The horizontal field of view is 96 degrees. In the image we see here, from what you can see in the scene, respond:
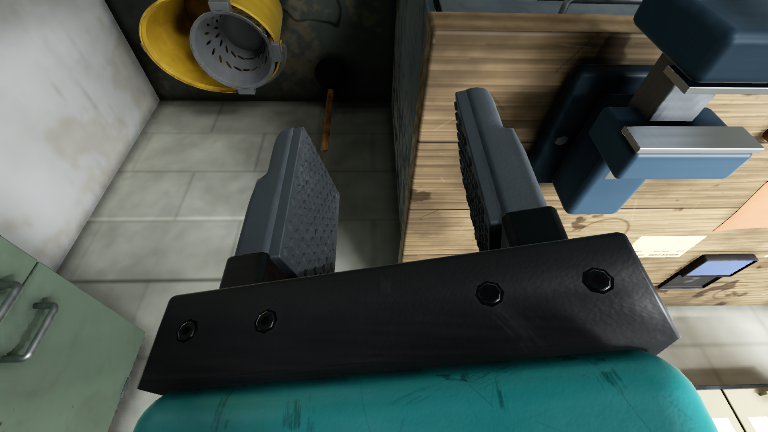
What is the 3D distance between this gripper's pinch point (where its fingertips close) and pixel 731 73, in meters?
0.270

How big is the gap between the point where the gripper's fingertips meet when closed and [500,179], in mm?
55

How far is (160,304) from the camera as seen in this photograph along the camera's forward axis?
0.888 m

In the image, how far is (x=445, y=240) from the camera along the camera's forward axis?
2.079 feet

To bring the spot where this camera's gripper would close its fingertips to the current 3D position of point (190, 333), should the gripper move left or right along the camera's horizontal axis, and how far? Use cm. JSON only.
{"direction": "left", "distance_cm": 4.1}

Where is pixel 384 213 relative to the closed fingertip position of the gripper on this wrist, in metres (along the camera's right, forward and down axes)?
(0.000, 0.956, 0.016)

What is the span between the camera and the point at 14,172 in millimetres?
826

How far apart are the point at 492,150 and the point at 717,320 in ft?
3.937

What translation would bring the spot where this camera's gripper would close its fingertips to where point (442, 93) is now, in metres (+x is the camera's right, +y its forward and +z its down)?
(0.064, 0.263, -0.113)

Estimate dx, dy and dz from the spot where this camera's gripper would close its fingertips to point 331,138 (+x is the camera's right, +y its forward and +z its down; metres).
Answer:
(-0.196, 1.162, -0.262)

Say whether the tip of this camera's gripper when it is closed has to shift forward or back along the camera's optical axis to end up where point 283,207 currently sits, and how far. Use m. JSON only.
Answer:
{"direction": "back", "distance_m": 0.032}

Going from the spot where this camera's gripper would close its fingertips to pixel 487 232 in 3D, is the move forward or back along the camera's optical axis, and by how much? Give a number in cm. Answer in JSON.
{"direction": "back", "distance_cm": 4.5}

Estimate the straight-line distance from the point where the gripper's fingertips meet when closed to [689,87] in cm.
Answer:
25.4

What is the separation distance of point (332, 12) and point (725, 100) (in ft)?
3.564

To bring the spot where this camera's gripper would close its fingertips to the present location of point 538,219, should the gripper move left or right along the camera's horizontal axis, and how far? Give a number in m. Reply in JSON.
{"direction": "right", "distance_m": 0.031}

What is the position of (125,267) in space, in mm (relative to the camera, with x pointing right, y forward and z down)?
(-702, 948, 140)

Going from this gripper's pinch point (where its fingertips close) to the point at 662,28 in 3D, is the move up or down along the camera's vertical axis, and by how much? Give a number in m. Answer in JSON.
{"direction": "up", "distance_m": 0.120}

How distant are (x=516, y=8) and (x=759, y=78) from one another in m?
0.364

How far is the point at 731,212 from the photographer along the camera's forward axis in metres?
0.591

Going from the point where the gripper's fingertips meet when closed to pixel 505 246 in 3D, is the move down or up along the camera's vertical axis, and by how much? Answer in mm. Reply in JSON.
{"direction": "down", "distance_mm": 31}
